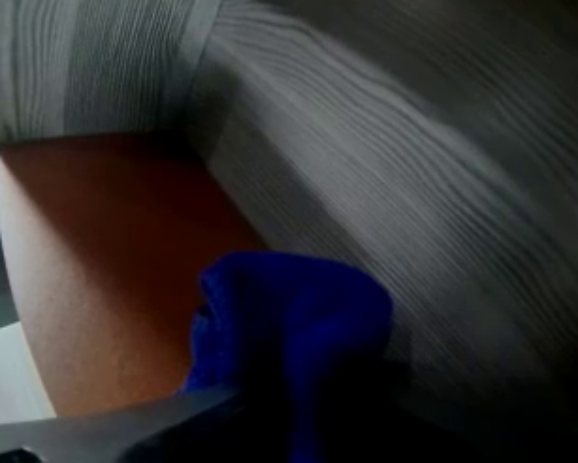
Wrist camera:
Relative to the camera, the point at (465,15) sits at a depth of 8 centimeters.
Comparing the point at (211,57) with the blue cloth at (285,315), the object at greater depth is the point at (211,57).
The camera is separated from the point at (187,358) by 11 centimeters.
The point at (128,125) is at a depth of 19 centimeters.
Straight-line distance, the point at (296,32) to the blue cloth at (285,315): 14 centimeters.
